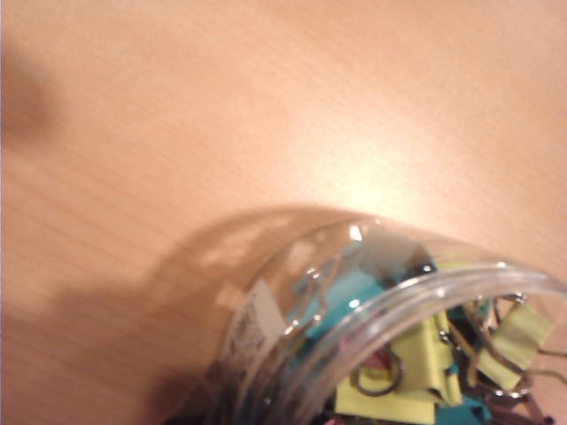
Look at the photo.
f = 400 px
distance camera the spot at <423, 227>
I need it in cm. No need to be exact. around 14 cm
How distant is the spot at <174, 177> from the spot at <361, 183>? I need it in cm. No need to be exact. around 6 cm
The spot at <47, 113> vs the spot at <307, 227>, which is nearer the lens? the spot at <47, 113>
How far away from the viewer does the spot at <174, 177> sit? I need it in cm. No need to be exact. around 12 cm
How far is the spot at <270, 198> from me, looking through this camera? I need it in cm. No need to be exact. around 13 cm
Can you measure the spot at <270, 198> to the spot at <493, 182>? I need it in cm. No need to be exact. around 8 cm
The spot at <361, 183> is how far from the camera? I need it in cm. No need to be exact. around 13 cm
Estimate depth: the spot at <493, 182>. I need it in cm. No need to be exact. around 15 cm
